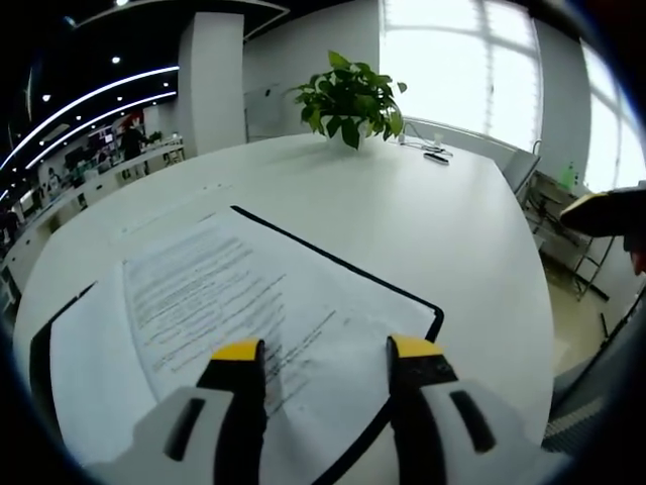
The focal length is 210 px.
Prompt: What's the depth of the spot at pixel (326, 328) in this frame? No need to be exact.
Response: 130 mm

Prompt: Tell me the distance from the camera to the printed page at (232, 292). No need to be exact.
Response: 154 mm

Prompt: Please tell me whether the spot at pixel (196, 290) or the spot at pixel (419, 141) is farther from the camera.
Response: The spot at pixel (419, 141)

